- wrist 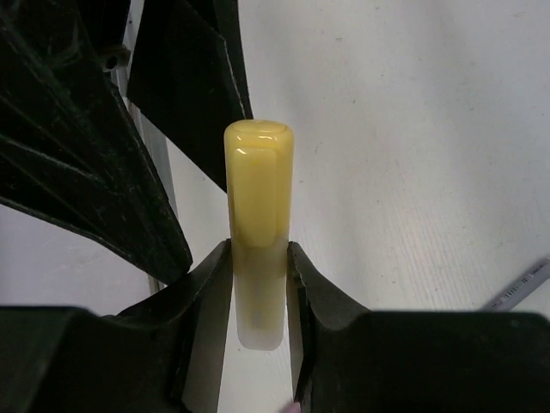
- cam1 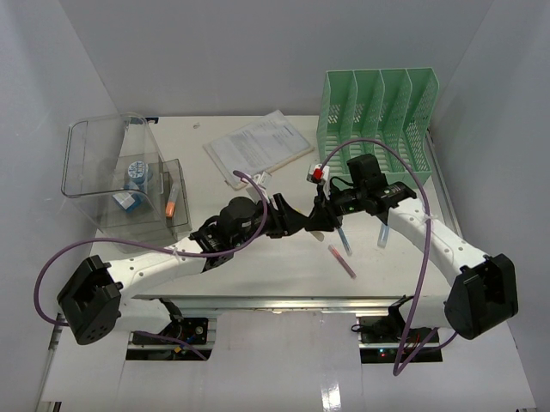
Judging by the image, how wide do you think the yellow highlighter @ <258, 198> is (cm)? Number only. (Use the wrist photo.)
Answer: 2.1
